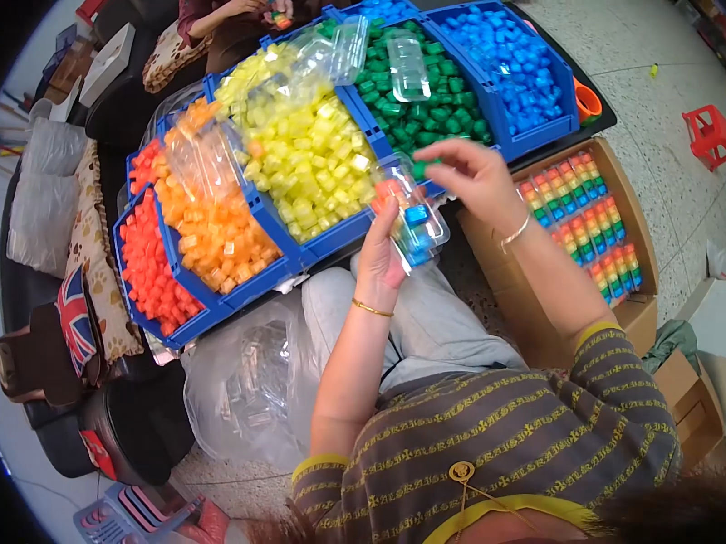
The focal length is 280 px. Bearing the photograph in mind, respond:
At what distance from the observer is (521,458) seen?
167 millimetres

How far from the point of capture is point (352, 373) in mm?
345

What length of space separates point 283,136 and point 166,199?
24.9cm

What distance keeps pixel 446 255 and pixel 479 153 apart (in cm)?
65.7

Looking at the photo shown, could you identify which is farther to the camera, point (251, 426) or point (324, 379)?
point (251, 426)

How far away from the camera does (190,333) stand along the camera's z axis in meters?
0.506

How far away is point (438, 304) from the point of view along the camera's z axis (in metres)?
0.473

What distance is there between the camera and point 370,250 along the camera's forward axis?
347 mm

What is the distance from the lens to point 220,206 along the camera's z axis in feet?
1.299

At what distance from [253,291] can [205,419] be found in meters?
0.581

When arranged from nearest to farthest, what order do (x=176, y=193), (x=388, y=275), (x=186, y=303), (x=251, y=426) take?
(x=388, y=275) < (x=176, y=193) < (x=186, y=303) < (x=251, y=426)

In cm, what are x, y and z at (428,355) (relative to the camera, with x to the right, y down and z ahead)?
(11.8, 15.2, 48.1)

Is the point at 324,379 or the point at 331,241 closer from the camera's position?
the point at 324,379

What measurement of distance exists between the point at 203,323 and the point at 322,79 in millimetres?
499

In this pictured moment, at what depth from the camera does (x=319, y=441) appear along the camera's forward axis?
1.008 feet

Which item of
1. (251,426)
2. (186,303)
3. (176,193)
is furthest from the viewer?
(251,426)

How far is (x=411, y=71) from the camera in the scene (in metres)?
0.338

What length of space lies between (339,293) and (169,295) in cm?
35.1

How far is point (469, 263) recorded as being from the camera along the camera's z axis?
883mm

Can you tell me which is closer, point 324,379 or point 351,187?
point 324,379

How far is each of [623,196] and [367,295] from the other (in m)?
0.636

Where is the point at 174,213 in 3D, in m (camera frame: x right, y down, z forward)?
(-0.344, -0.105, 0.412)

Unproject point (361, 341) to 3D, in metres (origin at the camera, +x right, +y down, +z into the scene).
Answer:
(-0.002, 0.090, 0.352)
